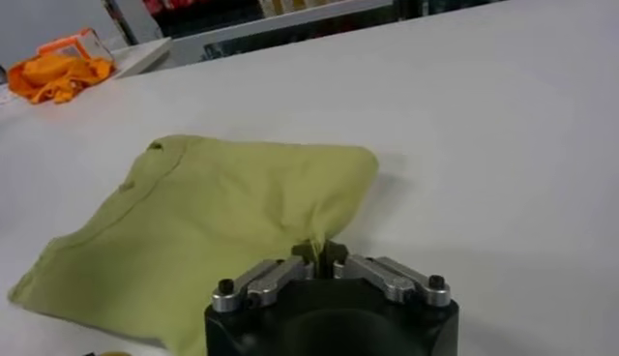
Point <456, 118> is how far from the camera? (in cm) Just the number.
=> 31.4
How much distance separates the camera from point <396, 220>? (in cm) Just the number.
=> 24.5
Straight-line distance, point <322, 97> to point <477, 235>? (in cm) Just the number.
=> 26.7
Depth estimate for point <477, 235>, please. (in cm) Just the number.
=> 21.7
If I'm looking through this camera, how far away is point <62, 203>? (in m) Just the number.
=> 0.401
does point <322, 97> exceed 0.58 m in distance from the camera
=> No.
